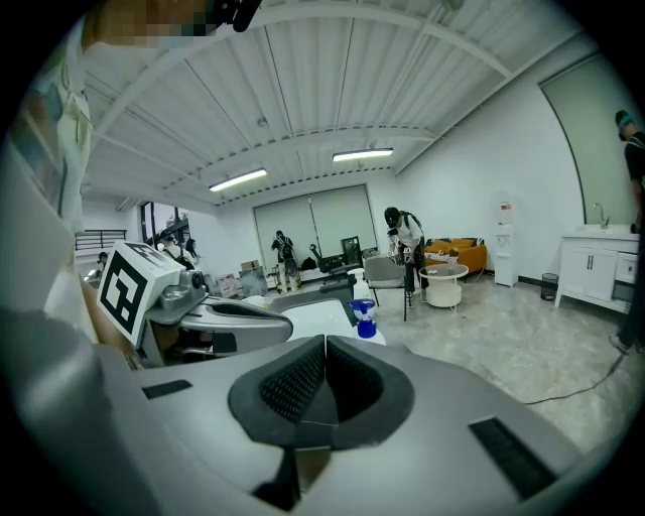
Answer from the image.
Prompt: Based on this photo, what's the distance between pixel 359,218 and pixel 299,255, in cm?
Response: Straight line: 203.1 centimeters.

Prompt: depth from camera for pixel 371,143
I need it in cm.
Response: About 275.1 centimeters from the camera.

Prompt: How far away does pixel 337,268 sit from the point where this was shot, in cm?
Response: Around 407.3 centimeters.

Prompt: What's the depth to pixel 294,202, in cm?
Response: Close to 422.6 centimeters.

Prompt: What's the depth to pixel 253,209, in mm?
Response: The depth is 4216 millimeters.

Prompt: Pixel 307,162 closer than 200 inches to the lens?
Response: yes

